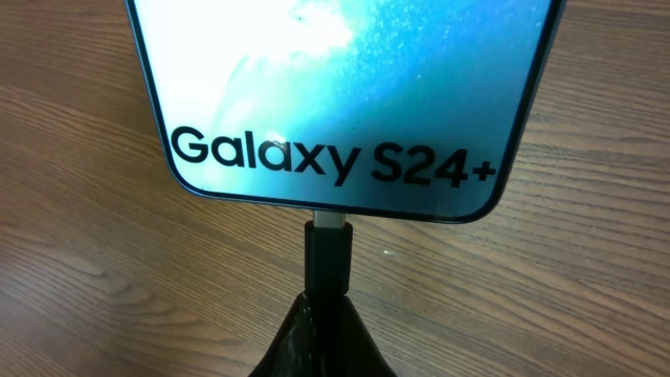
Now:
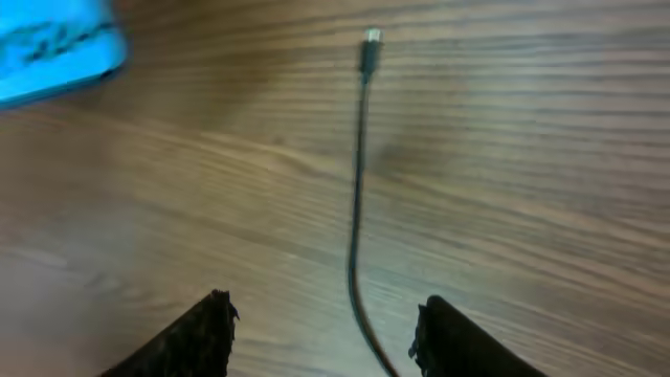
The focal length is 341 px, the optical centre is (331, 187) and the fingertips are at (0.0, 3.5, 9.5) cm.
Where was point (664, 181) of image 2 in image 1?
[620, 259]
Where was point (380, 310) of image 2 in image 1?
[394, 347]
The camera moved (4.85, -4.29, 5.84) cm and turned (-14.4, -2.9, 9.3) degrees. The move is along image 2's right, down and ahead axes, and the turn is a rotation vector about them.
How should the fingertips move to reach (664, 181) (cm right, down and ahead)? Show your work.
Same point in image 1: (620, 259)
Lens distortion: small
With the camera's turn undone = (620, 259) rotated by (14.4, 2.9, -9.3) degrees = (651, 123)
Parallax in y = 123 - 181 = -58 px
Pixels from centre = 123 - 187 = -64 px
Depth = (focal length · move down - pixels from centre · move ahead) / parallax = (341 · (-4.29) - (-64) · 5.84) / (-58) = (-1462.89 - (-373.76)) / (-58) = -1089.13 / (-58) = 18.8 cm
Right of the camera = (x - centre x) · depth / focal length = (664 - 331) · 18.8 / 341 = 18.4 cm
Down from the camera = (y - centre y) · depth / focal length = (181 - 187) · 18.8 / 341 = -0.3 cm
From the fingertips = (right, down, depth) - fingertips = (18.4, -0.3, 18.8) - (0.0, 3.5, 9.5) = (18.4, -3.8, 9.3) cm
Between the fingers? no
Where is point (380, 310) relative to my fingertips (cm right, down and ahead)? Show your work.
Same point in image 1: (394, 347)
Lens distortion: small
With the camera's turn undone = (394, 347) rotated by (14.4, 2.9, -9.3) degrees = (423, 241)
Parallax in y = 241 - 310 = -69 px
Pixels from centre = 241 - 187 = 54 px
Depth = (focal length · move down - pixels from centre · move ahead) / parallax = (341 · (-4.29) - 54 · 5.84) / (-69) = (-1462.89 - 315.36) / (-69) = -1778.25 / (-69) = 25.8 cm
Right of the camera = (x - centre x) · depth / focal length = (380 - 331) · 25.8 / 341 = 3.7 cm
Down from the camera = (y - centre y) · depth / focal length = (310 - 187) · 25.8 / 341 = 9.3 cm
From the fingertips = (right, down, depth) - fingertips = (3.7, 9.3, 25.8) - (0.0, 3.5, 9.5) = (3.7, 5.8, 16.3) cm
Between the fingers? no
